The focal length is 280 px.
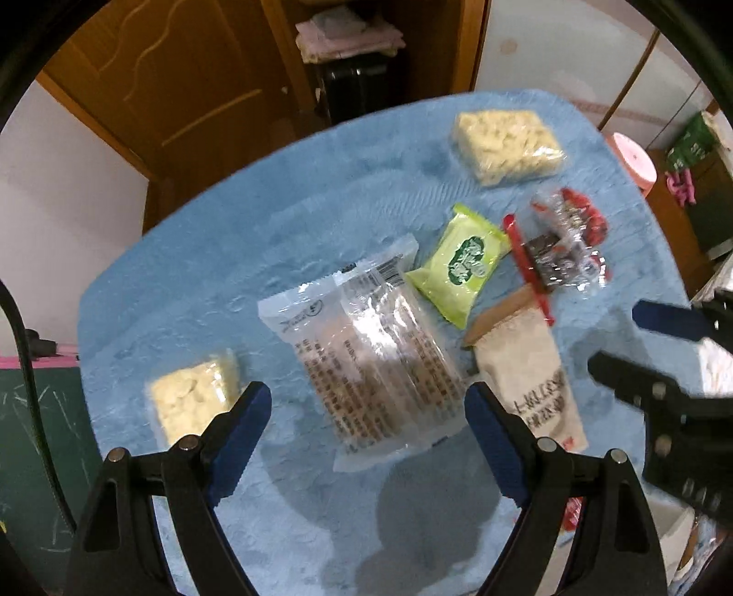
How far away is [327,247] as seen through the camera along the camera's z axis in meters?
0.187

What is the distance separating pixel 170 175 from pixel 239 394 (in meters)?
1.476

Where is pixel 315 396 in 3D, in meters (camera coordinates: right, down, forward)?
(-0.031, 0.055, 0.172)

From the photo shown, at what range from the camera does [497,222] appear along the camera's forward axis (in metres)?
0.179

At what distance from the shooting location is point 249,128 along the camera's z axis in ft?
3.384

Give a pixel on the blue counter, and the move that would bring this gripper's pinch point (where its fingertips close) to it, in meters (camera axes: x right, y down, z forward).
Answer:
(206,257), offset (-0.126, -0.077, 0.067)

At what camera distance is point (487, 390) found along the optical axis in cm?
10.0

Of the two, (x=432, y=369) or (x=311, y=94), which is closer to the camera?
(x=432, y=369)

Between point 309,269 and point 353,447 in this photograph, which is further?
point 309,269

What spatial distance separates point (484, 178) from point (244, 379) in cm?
22.0

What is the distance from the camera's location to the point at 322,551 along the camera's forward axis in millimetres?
150

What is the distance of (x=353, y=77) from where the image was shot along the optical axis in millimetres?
599

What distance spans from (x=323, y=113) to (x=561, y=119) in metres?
1.122

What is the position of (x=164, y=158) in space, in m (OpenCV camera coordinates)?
(-0.964, -0.735, 0.956)

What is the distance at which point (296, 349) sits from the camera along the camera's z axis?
0.147 metres

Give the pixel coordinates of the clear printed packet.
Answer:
(367,353)

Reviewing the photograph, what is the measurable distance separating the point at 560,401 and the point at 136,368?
335 mm

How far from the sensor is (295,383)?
0.571 ft

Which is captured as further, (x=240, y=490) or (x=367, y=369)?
(x=240, y=490)
